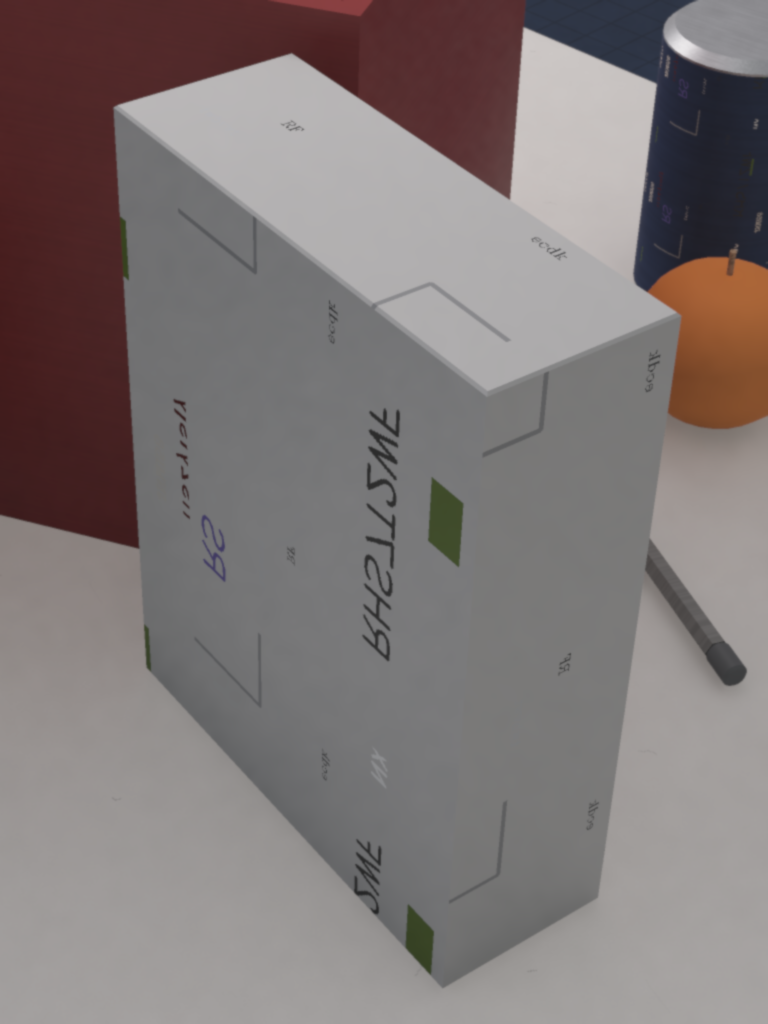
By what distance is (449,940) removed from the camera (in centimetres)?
57.6

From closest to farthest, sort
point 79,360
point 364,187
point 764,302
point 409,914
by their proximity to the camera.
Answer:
point 364,187
point 409,914
point 79,360
point 764,302

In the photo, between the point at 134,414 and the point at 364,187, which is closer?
the point at 364,187

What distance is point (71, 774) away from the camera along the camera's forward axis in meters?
0.651

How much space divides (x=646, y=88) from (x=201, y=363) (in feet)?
1.718

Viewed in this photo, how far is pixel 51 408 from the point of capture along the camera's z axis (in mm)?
711

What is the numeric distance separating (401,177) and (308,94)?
5.1cm

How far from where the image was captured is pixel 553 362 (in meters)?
0.468

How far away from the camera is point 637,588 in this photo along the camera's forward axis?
1.765ft

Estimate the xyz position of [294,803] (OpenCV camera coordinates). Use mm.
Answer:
(-27, 89, 628)

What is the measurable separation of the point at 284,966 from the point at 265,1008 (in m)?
0.016

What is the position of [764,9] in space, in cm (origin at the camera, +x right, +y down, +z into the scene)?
(15.3, -20.2, 82.2)

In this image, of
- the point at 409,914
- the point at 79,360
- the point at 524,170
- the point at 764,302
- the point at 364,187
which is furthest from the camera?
the point at 524,170

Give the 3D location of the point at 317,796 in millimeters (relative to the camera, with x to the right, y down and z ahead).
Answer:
(-20, 85, 612)

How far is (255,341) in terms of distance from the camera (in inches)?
21.24

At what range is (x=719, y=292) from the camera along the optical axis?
0.770m

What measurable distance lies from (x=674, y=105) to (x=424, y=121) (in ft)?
0.562

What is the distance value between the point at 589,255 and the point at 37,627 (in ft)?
0.923

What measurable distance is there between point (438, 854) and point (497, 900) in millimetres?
32

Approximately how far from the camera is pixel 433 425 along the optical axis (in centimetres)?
48.1

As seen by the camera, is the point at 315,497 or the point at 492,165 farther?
the point at 492,165

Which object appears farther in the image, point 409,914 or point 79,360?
point 79,360

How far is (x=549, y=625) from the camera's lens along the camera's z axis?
1.713ft
